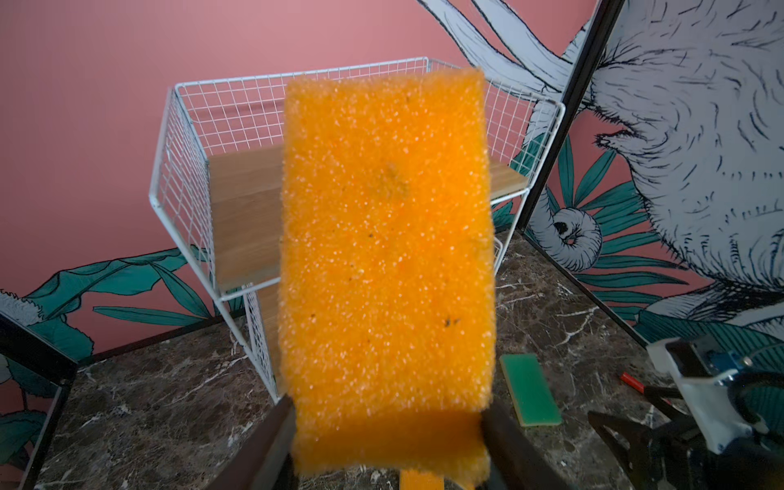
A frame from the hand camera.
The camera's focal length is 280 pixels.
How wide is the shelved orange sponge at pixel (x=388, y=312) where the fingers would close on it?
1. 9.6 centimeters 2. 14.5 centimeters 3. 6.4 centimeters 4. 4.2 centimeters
3. 6.4 centimeters
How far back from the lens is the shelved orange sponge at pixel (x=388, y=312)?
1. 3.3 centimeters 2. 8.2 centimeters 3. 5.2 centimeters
2. 8.2 centimeters
